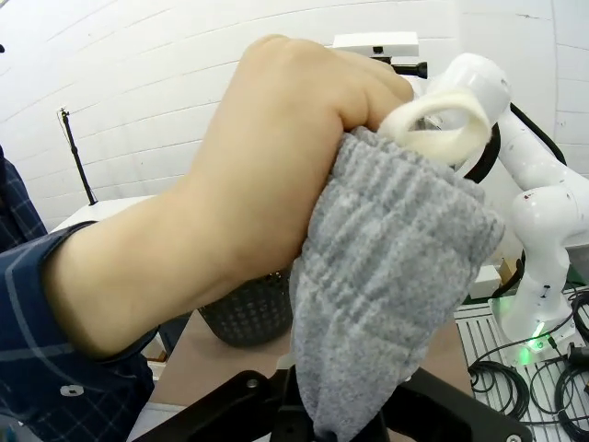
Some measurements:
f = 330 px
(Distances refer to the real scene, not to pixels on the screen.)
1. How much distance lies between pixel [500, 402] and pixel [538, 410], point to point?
It's about 4.1 in.
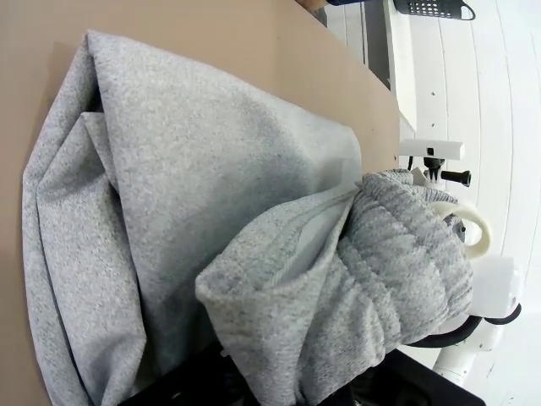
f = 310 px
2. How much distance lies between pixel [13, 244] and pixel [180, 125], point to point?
It's about 2.8 in.
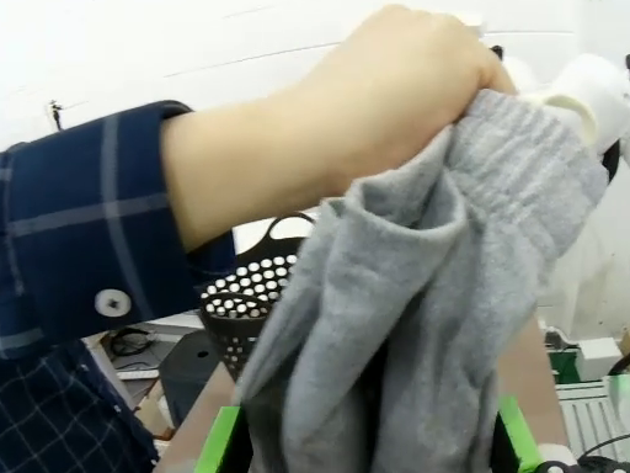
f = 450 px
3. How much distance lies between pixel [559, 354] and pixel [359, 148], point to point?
It's about 69.1 in.
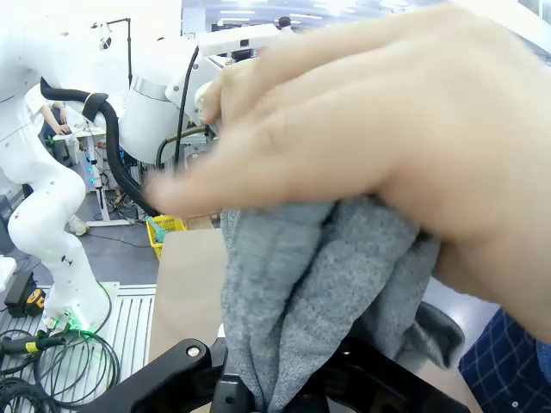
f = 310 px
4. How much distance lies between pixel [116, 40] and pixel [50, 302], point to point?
It's about 82.3 in.
